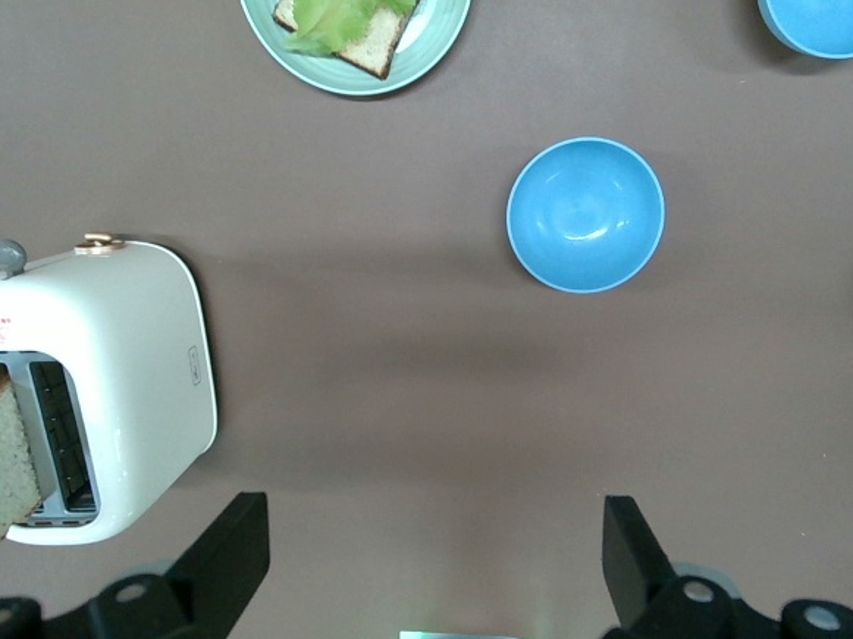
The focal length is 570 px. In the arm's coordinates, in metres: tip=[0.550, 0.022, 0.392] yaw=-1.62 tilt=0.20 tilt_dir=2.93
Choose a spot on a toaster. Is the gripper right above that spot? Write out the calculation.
Toaster: pixel (103, 390)
Going straight down, the gripper lands at: (476, 239)
Error right in the image ≈ -0.275 m
Error up in the image ≈ -0.077 m
Image right, in the arm's axes = (cos(yaw), sin(yaw)) = (cos(-1.62), sin(-1.62)) = (-0.049, -0.999)
Image up, in the arm's axes = (-sin(yaw), cos(yaw)) = (0.999, -0.049)
Move = error right × image right + error up × image up = -0.275 × (-0.049, -0.999) + (-0.077) × (0.999, -0.049) = (-0.063, 0.278) m
Goal = tip + move = (0.550, 0.022) + (-0.063, 0.278) = (0.487, 0.300) m
Length of the move = √((-0.063)² + 0.278²) = 0.285 m
Lined up (within 0.02 m)? 0.285 ≥ 0.02, so no
